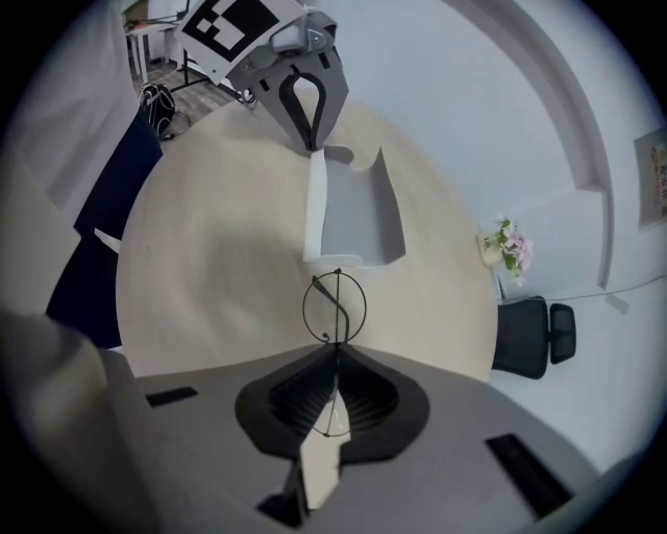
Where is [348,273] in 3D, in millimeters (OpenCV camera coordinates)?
(14, 8, 180)

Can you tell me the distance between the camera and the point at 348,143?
24.2cm

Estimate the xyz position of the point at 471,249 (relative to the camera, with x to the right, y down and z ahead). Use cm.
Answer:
(41.9, -5.3, 39.9)

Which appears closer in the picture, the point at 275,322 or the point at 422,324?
the point at 275,322

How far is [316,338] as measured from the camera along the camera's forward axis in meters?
0.15

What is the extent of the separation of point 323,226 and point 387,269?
10.2 centimetres

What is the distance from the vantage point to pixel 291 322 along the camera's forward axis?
14.0cm

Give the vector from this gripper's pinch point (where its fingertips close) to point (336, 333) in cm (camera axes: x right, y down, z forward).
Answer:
(0.7, 1.6, 4.9)

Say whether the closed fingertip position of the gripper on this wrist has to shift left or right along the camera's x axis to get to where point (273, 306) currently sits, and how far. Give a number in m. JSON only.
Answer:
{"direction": "left", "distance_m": 0.051}

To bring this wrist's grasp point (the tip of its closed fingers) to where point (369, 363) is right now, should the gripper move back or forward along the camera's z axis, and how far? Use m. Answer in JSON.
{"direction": "back", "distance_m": 0.030}

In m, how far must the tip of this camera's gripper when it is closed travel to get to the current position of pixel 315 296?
0.06

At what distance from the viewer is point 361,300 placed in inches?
7.07

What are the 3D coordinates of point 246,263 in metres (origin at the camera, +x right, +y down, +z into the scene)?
(-0.083, -0.003, 0.134)

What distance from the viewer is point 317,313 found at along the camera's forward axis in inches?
6.05

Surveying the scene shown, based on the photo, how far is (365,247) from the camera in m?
0.20

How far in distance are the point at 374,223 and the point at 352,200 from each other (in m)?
0.04

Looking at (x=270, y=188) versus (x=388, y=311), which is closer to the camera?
(x=270, y=188)

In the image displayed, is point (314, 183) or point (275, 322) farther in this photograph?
point (314, 183)

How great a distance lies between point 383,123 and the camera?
33.7cm

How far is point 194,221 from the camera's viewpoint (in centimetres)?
11.7

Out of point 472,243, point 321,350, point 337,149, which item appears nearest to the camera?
point 321,350

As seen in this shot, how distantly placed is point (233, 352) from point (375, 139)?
437 mm

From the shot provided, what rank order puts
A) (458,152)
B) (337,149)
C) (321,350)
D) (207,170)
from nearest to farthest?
(321,350)
(207,170)
(337,149)
(458,152)

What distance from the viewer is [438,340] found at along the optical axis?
0.23 m

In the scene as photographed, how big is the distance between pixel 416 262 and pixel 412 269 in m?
0.02

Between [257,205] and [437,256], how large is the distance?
0.31 metres
